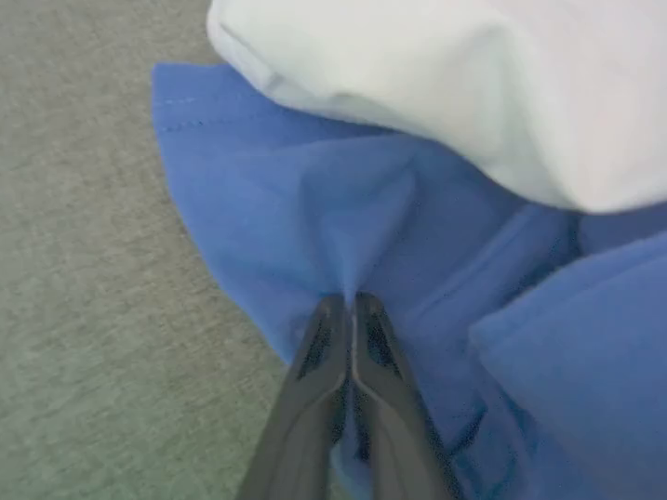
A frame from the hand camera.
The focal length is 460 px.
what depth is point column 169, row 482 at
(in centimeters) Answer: approx. 9.4 centimeters
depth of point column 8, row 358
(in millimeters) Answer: approx. 101 millimeters
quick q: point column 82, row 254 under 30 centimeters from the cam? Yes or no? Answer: yes
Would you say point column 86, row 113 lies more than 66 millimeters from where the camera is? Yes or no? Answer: yes
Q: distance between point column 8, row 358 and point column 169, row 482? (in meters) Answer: approx. 0.044 meters
